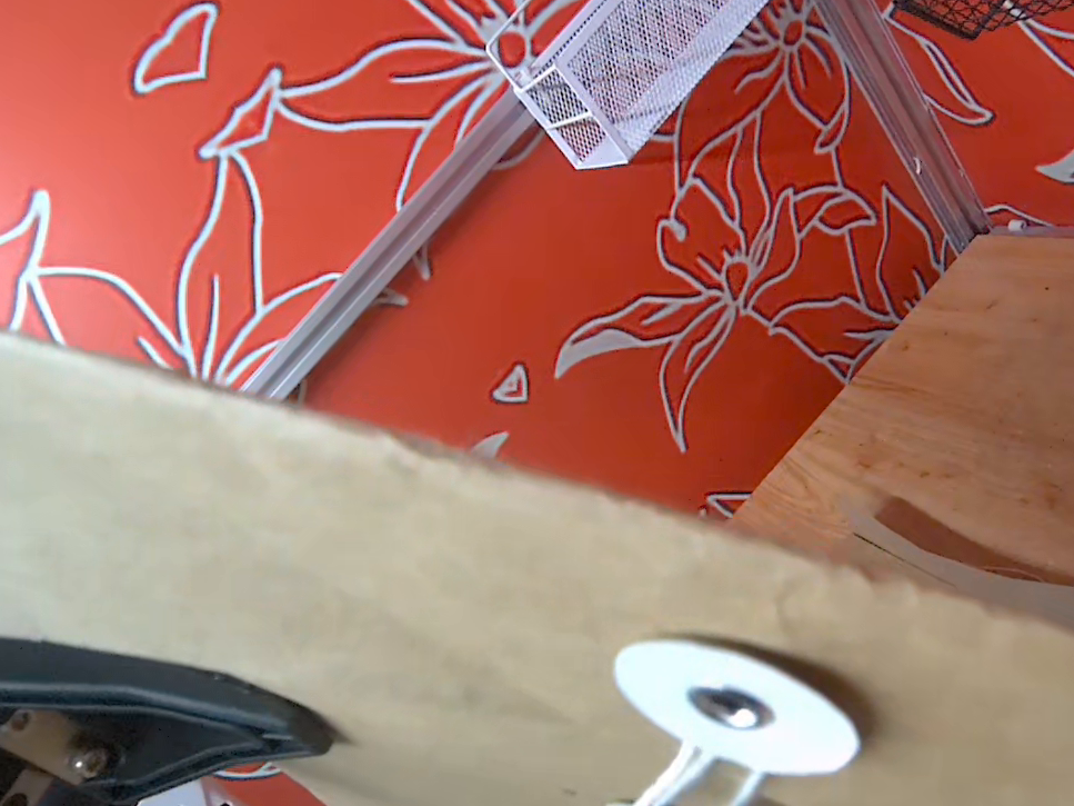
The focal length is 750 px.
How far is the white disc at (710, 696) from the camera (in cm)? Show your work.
True size ≈ 2.5 cm
Edge pixels: (616, 659), (855, 754)
Size in the image = √((855 - 616)² + (754 - 659)²) = 257 px
Distance from the camera = focal length · true size / size in the image = 750 · 2.5 / 257 = 7.3 cm
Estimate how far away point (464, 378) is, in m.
0.723
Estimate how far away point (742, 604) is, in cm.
6.4
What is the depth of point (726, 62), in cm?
73.3
